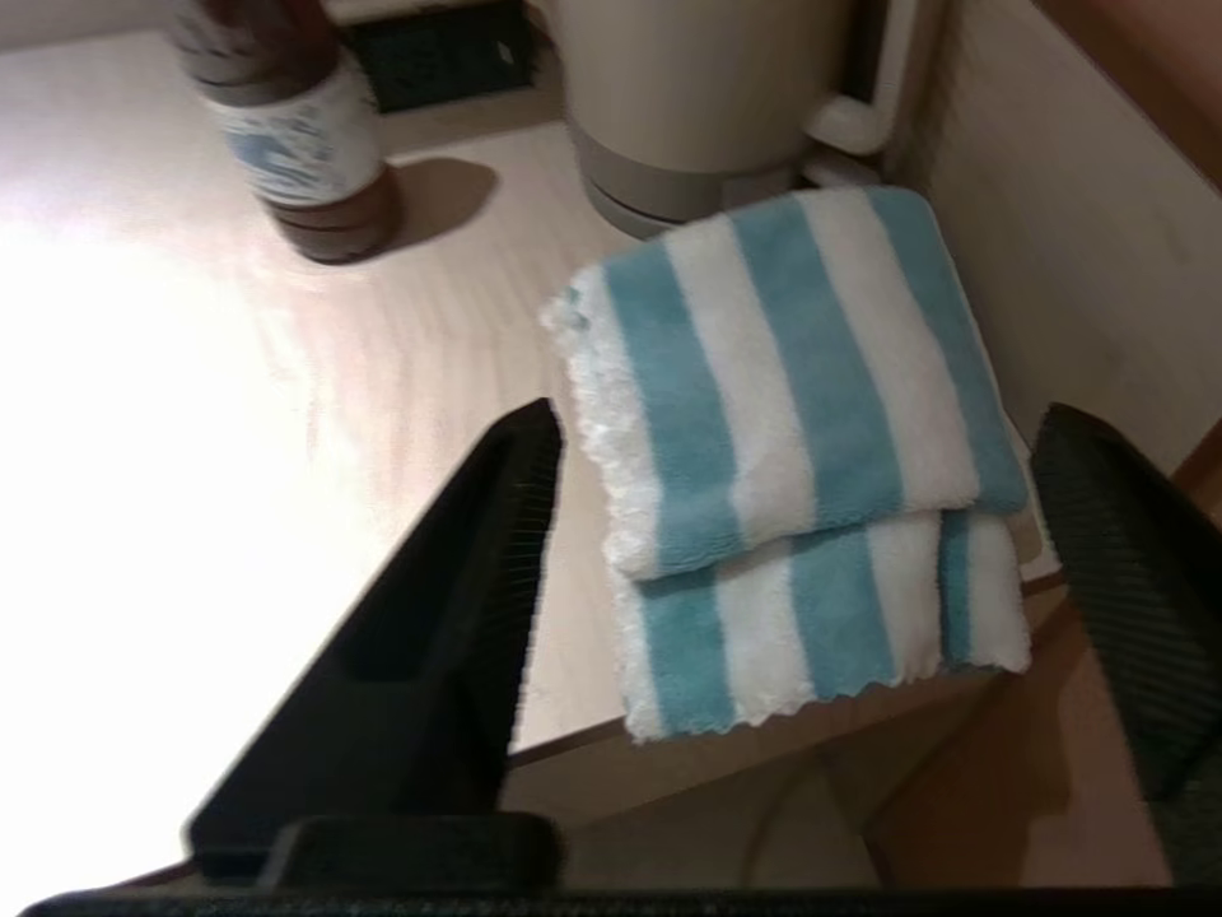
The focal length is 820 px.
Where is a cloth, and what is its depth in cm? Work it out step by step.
Pixel: (797, 420)
Edges: (747, 205), (847, 695)
Size in the image = √((847 − 747)² + (695 − 205)²) = 500 px
Physical size ≈ 19.9 cm
Depth = focal length × physical size / size in the image = 820 × 19.9 / 500 = 32.6 cm
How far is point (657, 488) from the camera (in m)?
0.29
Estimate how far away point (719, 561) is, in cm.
30.3
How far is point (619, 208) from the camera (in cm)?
43.0
